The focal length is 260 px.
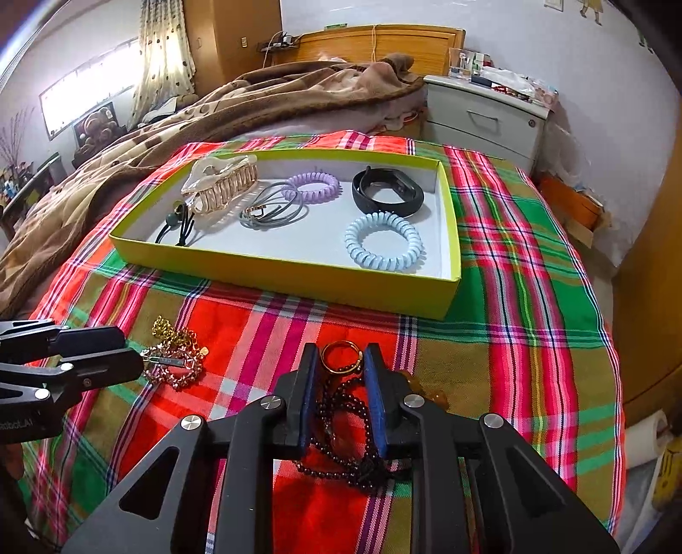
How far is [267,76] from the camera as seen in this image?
1.016m

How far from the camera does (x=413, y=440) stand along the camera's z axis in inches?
2.59

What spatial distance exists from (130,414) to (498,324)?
0.745ft

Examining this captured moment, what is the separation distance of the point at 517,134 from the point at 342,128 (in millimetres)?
509

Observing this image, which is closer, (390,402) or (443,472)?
(443,472)

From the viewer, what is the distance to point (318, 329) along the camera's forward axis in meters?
0.140

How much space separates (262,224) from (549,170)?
41.81 inches

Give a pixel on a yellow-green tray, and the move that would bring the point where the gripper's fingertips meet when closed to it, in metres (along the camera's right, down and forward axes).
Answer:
(272, 277), offset (-0.038, -0.041, 0.014)

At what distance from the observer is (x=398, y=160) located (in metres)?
0.217

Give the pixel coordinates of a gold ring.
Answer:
(338, 358)

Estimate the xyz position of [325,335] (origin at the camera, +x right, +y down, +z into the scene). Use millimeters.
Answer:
(-7, 26, 138)

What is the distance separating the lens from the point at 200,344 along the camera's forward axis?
0.447ft

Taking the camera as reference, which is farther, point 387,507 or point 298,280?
point 298,280

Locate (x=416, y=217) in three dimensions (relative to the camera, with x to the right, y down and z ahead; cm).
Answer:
(6.2, -5.6, 20.1)

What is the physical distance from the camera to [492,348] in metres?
0.126

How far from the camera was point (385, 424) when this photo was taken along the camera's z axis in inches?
2.83

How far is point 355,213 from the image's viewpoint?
0.206 m

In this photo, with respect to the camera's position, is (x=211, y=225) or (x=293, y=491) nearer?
(x=293, y=491)

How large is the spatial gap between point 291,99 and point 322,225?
548 mm

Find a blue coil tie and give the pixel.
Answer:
(383, 240)
